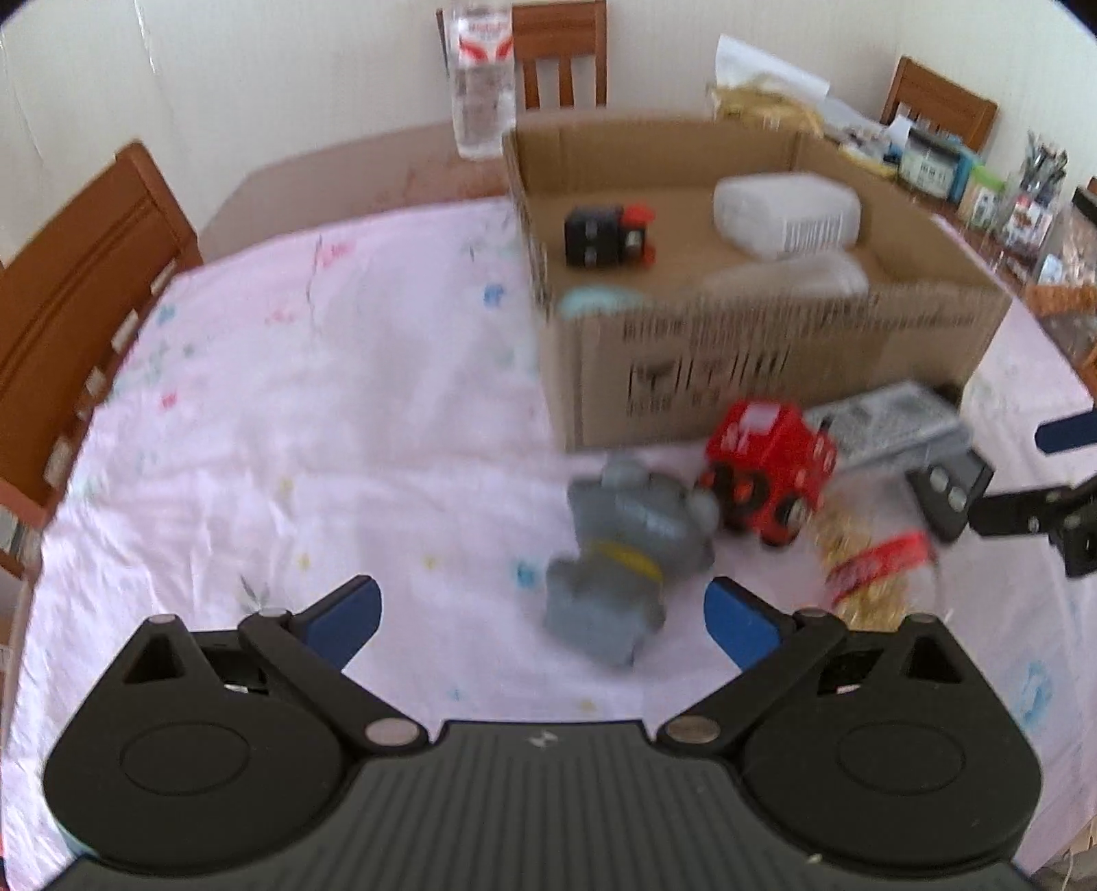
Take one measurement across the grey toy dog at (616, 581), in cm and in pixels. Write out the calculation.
Physical size ≈ 6.6 cm
Edges: (586, 652), (662, 474)
Size in the image = √((662 − 586)² + (652 − 474)²) = 194 px
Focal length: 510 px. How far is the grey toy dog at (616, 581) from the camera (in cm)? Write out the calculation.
Distance from the camera = focal length × physical size ÷ size in the image = 510 × 6.6 ÷ 194 = 17.4 cm
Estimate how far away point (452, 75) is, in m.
0.38
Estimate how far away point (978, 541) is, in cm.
18.2
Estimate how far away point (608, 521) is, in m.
0.17
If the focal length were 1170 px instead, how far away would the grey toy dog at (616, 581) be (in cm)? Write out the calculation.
Distance from the camera = focal length × physical size ÷ size in the image = 1170 × 6.6 ÷ 194 = 39.8 cm
